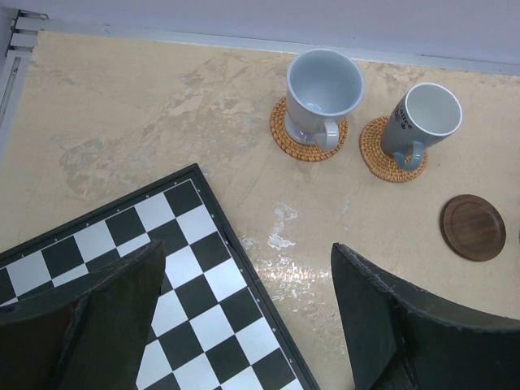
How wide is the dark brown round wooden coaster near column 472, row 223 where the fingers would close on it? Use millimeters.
91 millimeters
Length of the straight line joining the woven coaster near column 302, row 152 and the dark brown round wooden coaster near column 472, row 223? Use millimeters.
244 millimeters
